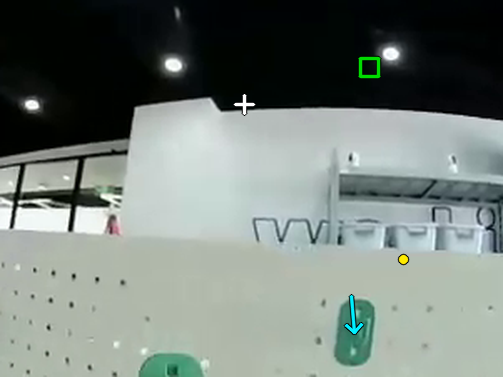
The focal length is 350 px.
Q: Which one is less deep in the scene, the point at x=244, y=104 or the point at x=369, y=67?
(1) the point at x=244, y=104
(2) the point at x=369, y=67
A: 2
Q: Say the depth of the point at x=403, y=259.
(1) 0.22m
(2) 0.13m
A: 1
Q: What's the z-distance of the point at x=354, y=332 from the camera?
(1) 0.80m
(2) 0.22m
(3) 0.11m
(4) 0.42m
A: 2
